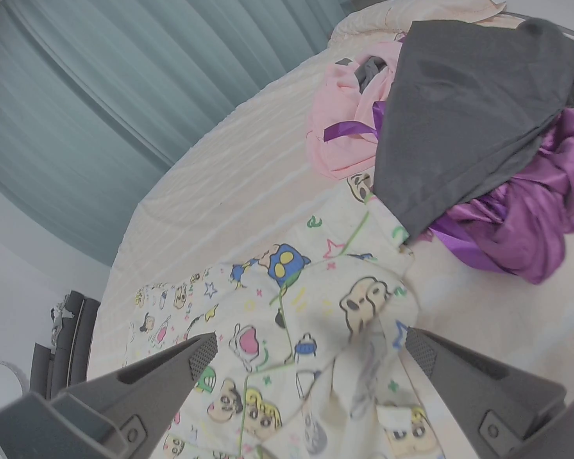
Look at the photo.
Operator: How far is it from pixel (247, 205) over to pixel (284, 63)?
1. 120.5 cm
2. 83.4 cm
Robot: 1
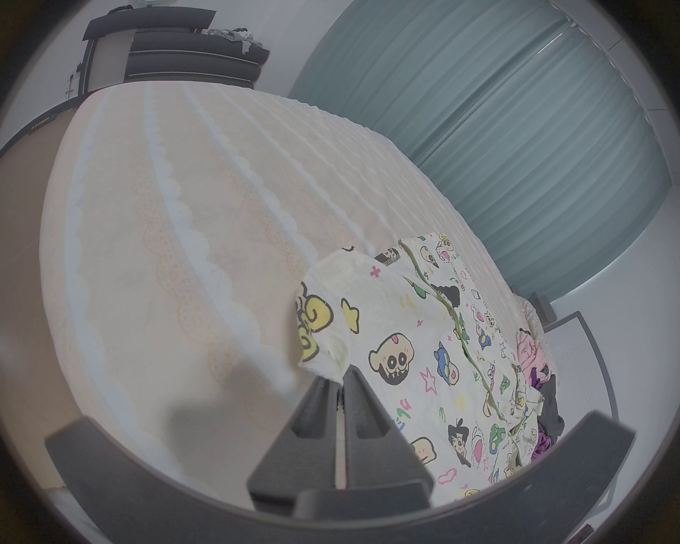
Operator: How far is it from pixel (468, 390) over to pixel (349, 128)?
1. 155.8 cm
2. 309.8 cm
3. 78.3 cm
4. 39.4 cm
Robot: 3
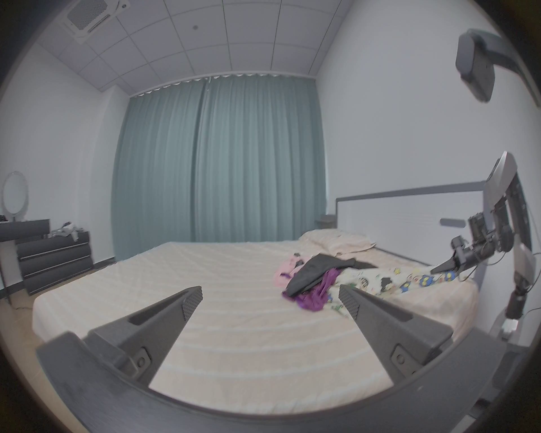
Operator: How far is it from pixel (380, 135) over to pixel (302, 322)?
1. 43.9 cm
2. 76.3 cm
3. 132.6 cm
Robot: 3
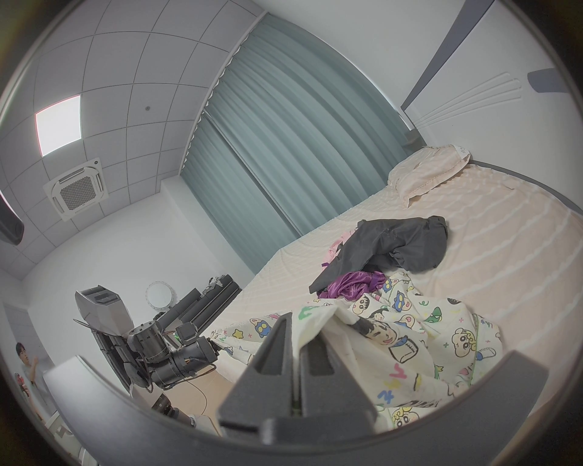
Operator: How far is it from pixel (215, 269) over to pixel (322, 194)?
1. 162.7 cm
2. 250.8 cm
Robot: 2
